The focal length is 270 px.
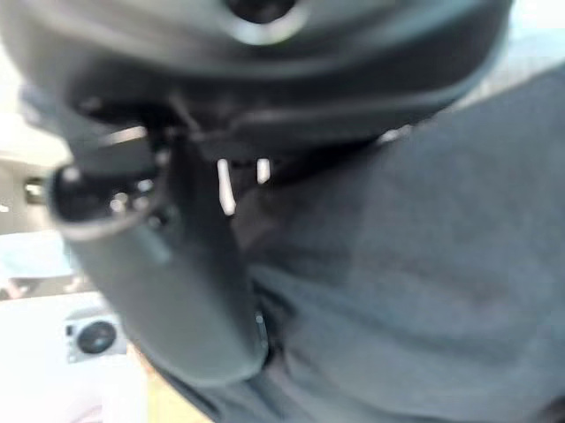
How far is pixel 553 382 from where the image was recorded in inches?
2.66

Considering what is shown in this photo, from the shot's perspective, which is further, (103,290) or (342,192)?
(342,192)

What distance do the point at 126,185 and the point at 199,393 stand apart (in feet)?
0.311

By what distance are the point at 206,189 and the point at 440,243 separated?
0.223ft

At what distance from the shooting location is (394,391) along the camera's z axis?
0.081m

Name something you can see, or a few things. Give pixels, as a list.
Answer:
- dark cloth (414, 266)

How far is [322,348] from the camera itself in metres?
0.085

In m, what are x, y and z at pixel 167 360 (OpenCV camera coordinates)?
(-0.036, 0.046, 0.081)

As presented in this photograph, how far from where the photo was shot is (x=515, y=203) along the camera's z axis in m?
0.073

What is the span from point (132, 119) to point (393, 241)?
0.078 metres

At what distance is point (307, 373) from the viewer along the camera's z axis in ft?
0.292

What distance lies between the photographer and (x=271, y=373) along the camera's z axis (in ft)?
0.332

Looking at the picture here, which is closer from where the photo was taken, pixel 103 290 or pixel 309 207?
pixel 103 290

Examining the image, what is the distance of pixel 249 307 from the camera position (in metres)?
0.083

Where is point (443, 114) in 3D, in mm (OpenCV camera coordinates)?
(47, -28, 80)

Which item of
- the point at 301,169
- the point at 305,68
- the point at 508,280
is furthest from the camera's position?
the point at 301,169

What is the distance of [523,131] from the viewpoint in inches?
2.80

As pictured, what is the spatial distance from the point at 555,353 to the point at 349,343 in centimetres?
5.3
